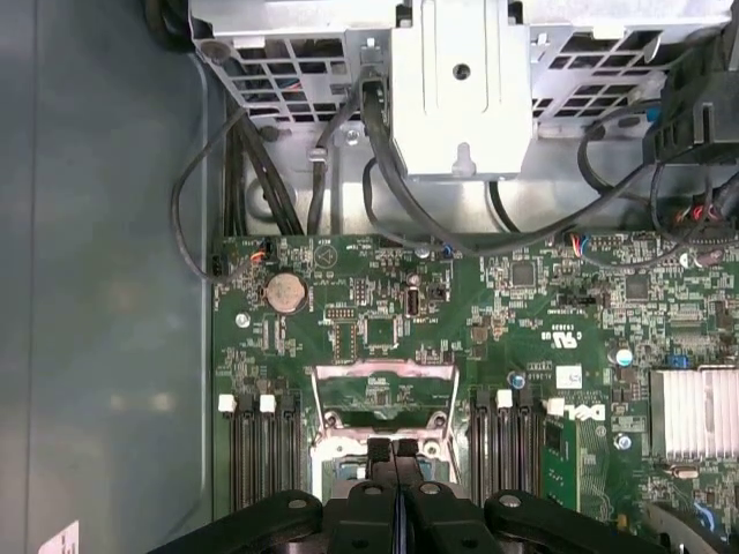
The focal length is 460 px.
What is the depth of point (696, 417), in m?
0.220
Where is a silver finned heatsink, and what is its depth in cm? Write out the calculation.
Location: (694, 403)
Edge pixels: (694, 371), (697, 458)
Apparent size = sqrt((697 - 694)^2 + (458 - 371)^2) = 87 px
Actual size: about 4.2 cm
Distance from the camera = focal length * actual size / apparent size = 460 * 4.2 / 87 = 22.2 cm
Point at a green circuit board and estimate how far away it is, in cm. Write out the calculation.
Location: (378, 331)
Edge pixels: (213, 374), (649, 388)
Apparent size = sqrt((649 - 213)^2 + (388 - 374)^2) = 436 px
Actual size: about 22.5 cm
Distance from the camera = focal length * actual size / apparent size = 460 * 22.5 / 436 = 23.7 cm
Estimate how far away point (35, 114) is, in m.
0.122
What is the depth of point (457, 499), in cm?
10.7
